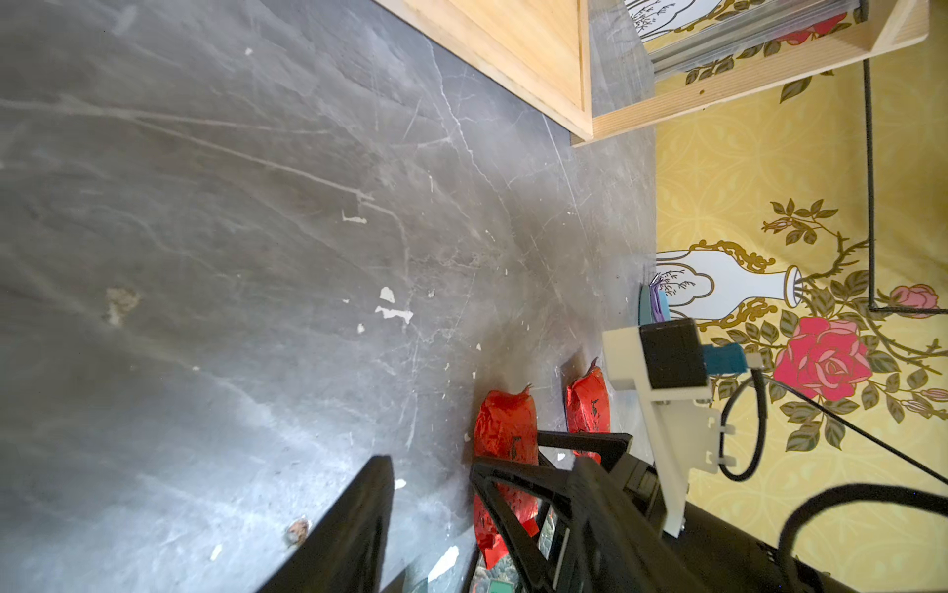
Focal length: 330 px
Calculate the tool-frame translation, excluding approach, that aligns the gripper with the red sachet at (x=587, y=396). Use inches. right: 4.3, down: 5.7
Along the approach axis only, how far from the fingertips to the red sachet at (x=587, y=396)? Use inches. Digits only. 7.0
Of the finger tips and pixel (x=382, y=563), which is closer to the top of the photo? the finger tips
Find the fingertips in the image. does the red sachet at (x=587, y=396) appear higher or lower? higher
